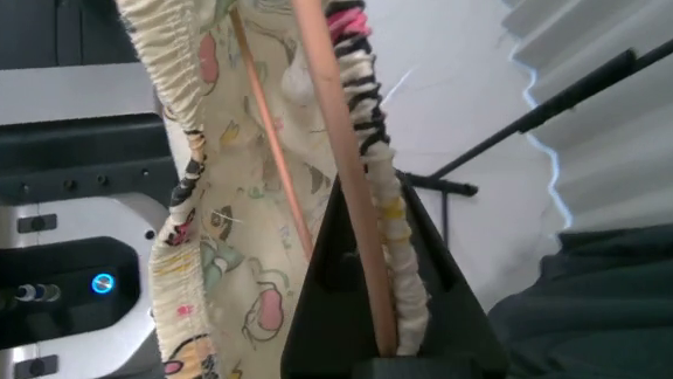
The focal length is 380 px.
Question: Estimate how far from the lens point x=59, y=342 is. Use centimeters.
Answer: 27.8 cm or so.

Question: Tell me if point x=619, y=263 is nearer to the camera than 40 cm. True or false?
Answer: False

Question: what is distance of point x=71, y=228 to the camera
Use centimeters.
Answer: About 29.8 cm from the camera.

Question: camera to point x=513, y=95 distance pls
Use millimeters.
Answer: Depth: 1545 mm.

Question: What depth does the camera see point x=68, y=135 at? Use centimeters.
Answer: That's 31.1 cm.

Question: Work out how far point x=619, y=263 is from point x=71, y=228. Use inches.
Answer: About 33.7 in.

